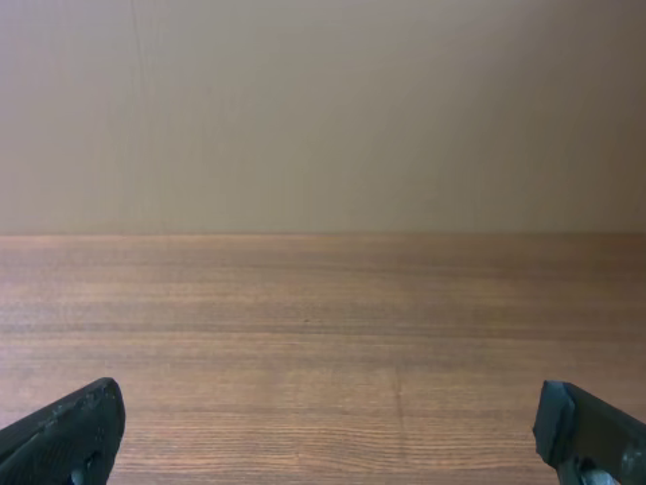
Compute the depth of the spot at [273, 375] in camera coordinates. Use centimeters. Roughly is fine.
37 centimeters.

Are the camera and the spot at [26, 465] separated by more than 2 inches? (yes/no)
Yes.

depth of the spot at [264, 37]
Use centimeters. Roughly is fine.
52 centimeters.

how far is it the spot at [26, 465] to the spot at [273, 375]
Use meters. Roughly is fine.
0.31 meters.

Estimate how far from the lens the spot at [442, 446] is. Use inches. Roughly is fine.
12 inches.

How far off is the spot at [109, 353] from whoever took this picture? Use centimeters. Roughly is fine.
40 centimeters.

